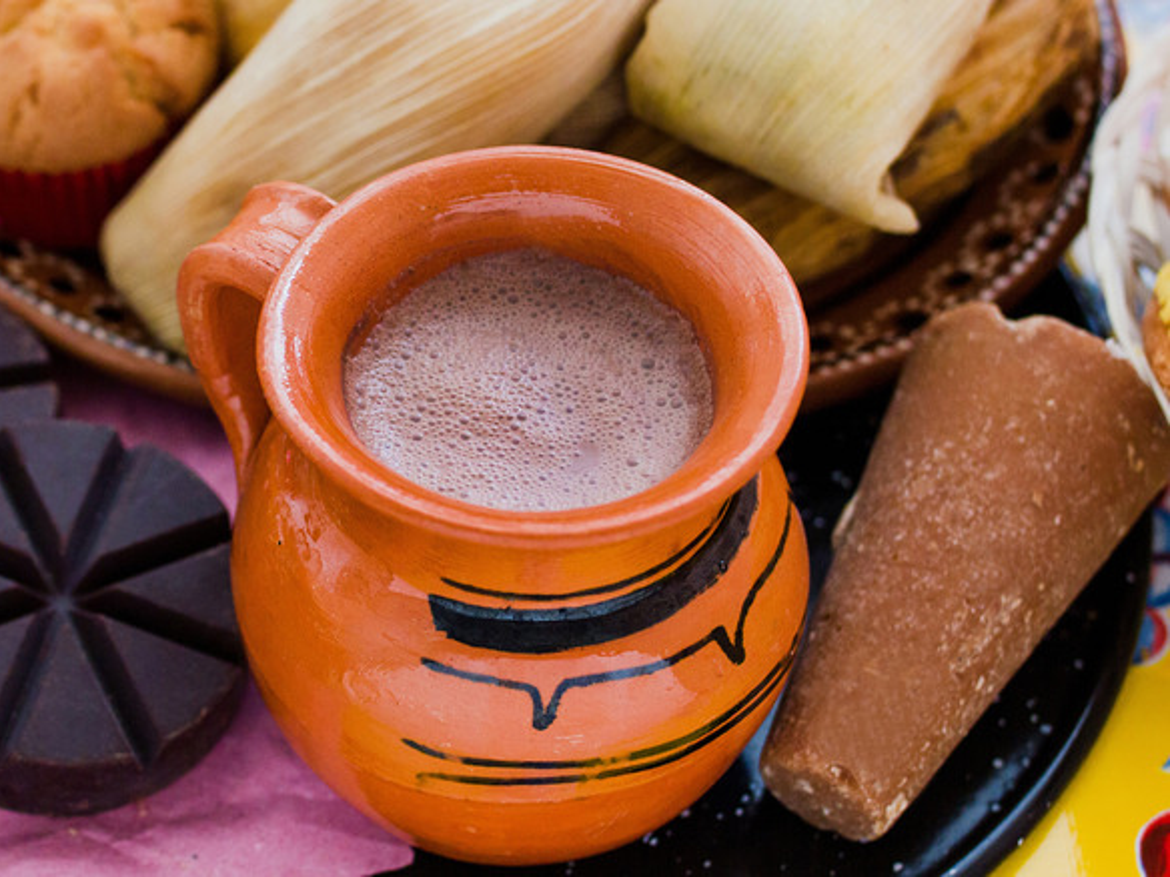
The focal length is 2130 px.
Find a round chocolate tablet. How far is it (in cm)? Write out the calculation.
Location: (63, 617)
Endpoints: (39, 425), (87, 809)
Span in pixels = √((87 − 39)² + (809 − 425)²) = 387 px
Actual span ≈ 6.9 cm
Distance = focal length × actual span / span in pixels = 2130 × 6.9 / 387 = 38.0 cm
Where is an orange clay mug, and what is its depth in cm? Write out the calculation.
Location: (491, 597)
Endpoints: (401, 171), (600, 849)
Span in pixels = √((600 − 401)² + (849 − 171)²) = 707 px
Actual span ≈ 10.6 cm
Distance = focal length × actual span / span in pixels = 2130 × 10.6 / 707 = 31.9 cm
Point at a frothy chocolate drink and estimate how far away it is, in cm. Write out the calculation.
Location: (529, 385)
Endpoints: (345, 377), (710, 389)
Span in pixels = √((710 − 345)² + (389 − 377)²) = 365 px
Actual span ≈ 5.6 cm
Distance = focal length × actual span / span in pixels = 2130 × 5.6 / 365 = 32.7 cm
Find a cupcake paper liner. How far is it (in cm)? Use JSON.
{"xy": [45, 195], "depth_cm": 44.3}
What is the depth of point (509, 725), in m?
0.314
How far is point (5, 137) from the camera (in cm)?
43.2
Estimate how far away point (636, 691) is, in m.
0.314
